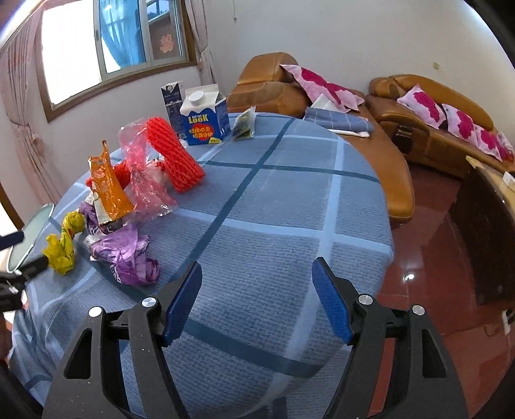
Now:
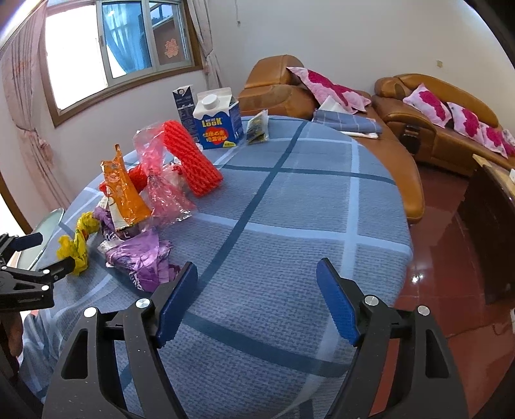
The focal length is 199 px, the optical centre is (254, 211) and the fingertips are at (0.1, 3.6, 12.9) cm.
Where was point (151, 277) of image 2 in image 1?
[128, 270]
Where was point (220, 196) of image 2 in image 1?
[201, 191]
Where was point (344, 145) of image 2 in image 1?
[330, 143]
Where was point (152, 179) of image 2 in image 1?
[135, 174]
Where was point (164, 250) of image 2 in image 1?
[142, 245]
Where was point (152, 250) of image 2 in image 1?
[131, 244]
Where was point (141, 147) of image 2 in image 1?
[125, 143]
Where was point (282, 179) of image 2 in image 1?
[263, 176]
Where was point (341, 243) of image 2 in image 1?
[316, 241]
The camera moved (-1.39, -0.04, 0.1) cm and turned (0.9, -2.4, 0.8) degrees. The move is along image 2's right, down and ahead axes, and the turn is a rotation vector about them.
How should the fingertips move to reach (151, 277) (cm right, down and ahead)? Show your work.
Same point in image 1: (128, 270)
Lens distortion: too large to triangulate
Depth ≈ 13.2 cm
Right of the camera ≈ -8.0 cm
Down from the camera ≈ 5.0 cm
From the fingertips = (right, down, depth) − fingertips = (-8.0, 5.0, 13.2) − (0.1, 3.6, 12.9) = (-8.1, 1.4, 0.3) cm
Between the fingers? no
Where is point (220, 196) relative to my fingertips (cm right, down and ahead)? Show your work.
Same point in image 1: (201, 191)
Lens distortion: too large to triangulate
Depth ≈ 23.9 cm
Right of the camera = (x − centre x) × depth / focal length = (220 − 254) × 23.9 / 199 = -4.1 cm
Down from the camera = (y − centre y) × depth / focal length = (196 − 211) × 23.9 / 199 = -1.8 cm
From the fingertips = (right, down, depth) − fingertips = (-4.1, -1.8, 23.9) − (0.1, 3.6, 12.9) = (-4.2, -5.4, 11.0) cm
Between the fingers? no
